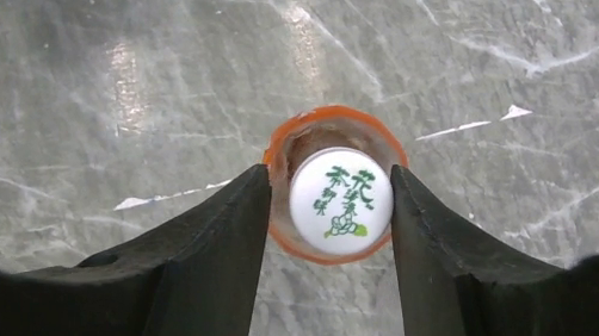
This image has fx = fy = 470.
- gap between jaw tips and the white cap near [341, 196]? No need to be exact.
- Roughly 2 cm.
